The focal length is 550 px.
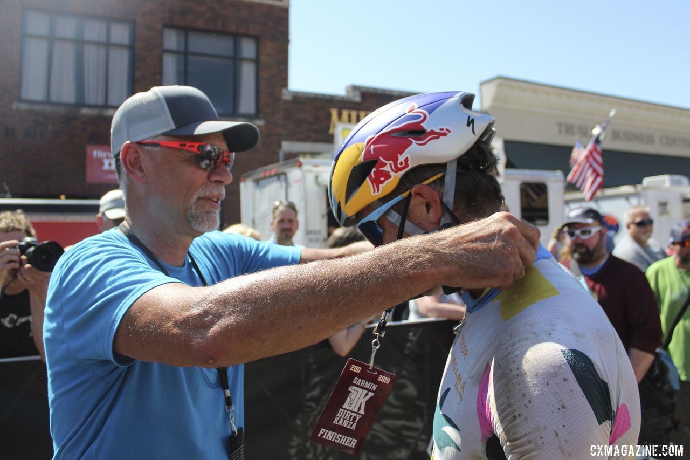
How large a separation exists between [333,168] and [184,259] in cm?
80

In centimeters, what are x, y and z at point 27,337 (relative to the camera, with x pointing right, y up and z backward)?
(-219, -74, -376)

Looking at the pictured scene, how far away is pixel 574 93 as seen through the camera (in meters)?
23.4

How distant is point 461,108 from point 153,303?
1.11m

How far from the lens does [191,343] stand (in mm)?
1268

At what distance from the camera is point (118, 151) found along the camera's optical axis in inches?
86.5

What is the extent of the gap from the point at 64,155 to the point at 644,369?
1505 cm

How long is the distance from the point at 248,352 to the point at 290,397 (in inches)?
112

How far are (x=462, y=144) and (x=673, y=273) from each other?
4286 millimetres

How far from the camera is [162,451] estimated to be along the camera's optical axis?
1.80 metres

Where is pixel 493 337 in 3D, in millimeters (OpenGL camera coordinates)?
(393, -284, -1444)

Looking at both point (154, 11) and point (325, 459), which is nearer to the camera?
point (325, 459)

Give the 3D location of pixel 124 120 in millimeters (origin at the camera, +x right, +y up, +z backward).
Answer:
(-886, 439, -2191)

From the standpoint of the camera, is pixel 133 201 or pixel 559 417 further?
pixel 133 201

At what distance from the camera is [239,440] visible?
2.05 metres

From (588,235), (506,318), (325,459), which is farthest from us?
(588,235)

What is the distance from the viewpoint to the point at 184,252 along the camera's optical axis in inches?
88.2

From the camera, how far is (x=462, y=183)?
1.71 metres

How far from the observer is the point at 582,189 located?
14508 mm

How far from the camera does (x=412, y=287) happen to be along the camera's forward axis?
1.30 m

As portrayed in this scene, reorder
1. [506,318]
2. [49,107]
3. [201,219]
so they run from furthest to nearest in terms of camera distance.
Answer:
[49,107] > [201,219] > [506,318]

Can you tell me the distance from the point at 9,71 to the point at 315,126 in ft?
28.5

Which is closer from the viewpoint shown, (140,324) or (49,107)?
(140,324)
